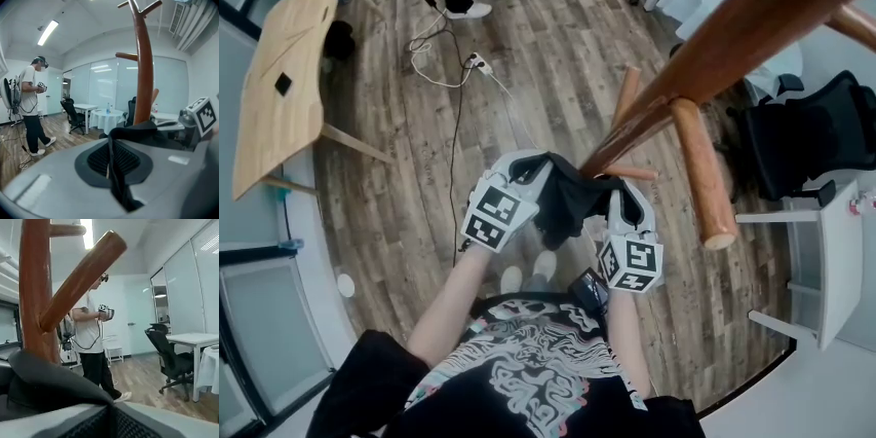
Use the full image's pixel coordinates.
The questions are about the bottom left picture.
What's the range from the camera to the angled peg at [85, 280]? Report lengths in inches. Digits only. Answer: 3.6
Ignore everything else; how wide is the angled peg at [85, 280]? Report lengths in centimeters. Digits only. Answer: 1.6
